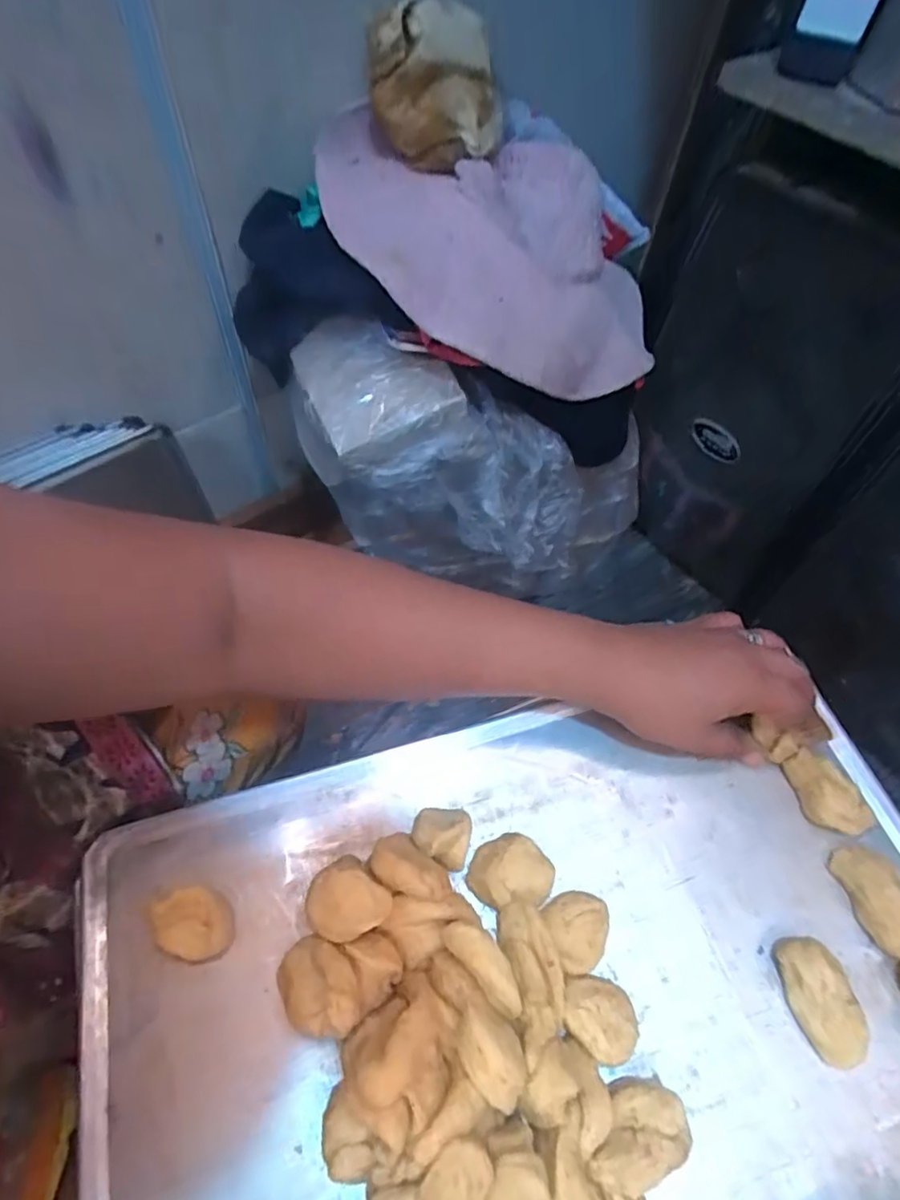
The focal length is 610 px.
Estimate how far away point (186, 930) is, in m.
0.297
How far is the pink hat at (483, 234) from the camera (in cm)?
52.7
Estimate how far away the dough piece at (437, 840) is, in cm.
33.6
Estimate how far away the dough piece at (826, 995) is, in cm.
30.2
